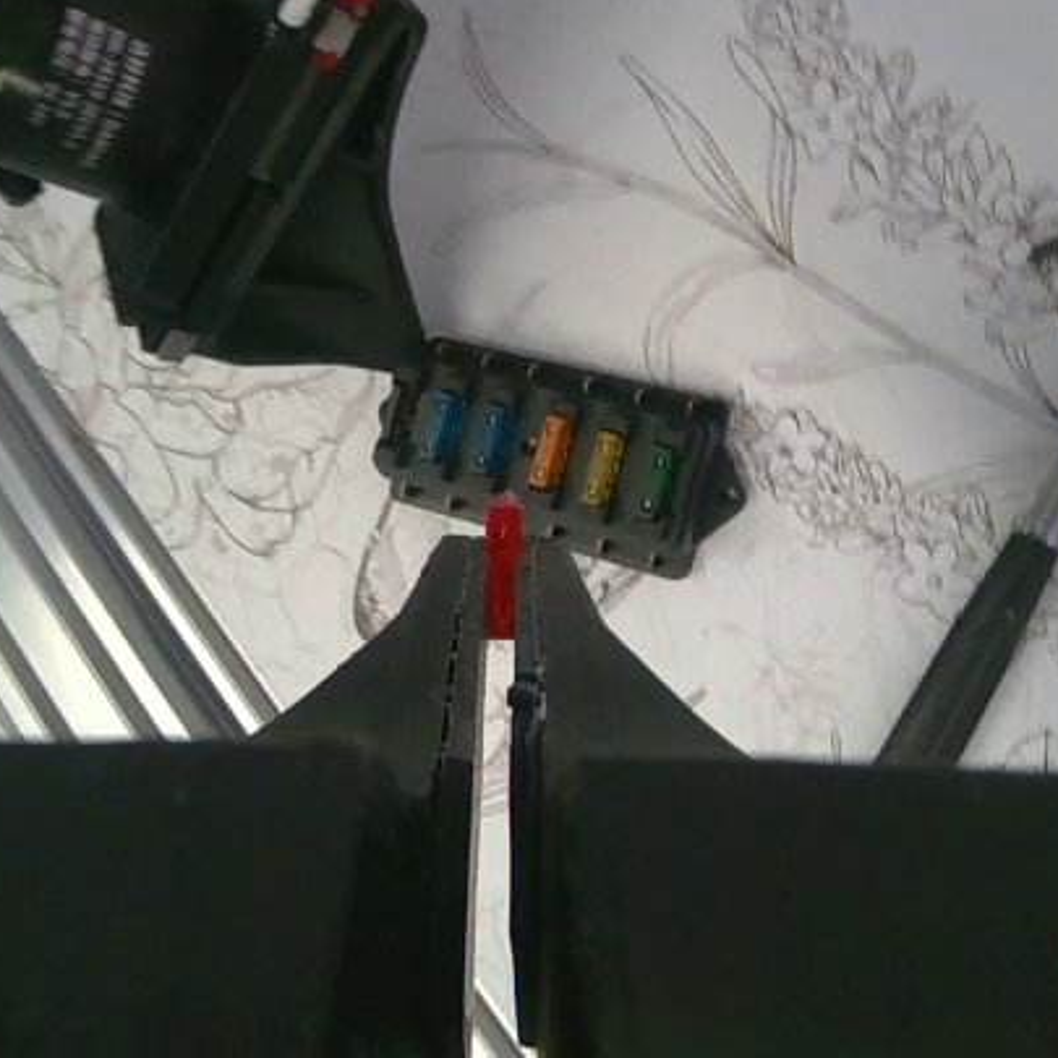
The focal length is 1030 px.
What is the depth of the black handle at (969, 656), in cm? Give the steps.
Actual size ≈ 1.5 cm
Opposite edges: (945, 642), (1001, 674)
Size in the image = √((1001 − 945)² + (674 − 642)²) = 64 px
Distance from the camera = focal length × actual size / size in the image = 1030 × 1.5 / 64 = 24.1 cm
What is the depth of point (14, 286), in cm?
38.7
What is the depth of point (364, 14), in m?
0.215
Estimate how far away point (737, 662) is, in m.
0.289
